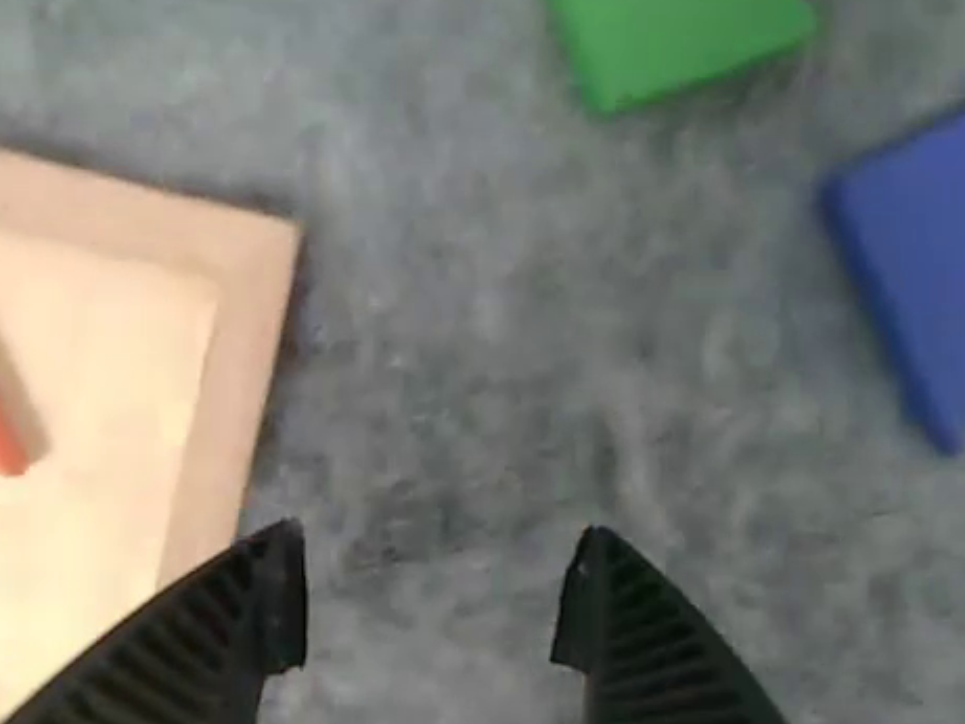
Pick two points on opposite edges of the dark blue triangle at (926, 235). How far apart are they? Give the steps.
Actual span ≈ 5.0 cm
Edges: (926, 124), (926, 436)
Span in the image = 436 − 124 = 312 px
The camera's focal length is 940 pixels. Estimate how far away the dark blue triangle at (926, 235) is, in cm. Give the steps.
Depth = focal length × actual span ÷ span in the image = 940 × 5.0 ÷ 312 = 15.1 cm
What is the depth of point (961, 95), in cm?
15.6
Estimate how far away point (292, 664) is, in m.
0.12
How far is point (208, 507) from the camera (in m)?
0.14
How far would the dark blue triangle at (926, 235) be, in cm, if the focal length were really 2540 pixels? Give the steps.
Depth = focal length × actual span ÷ span in the image = 2540 × 5.0 ÷ 312 = 40.7 cm
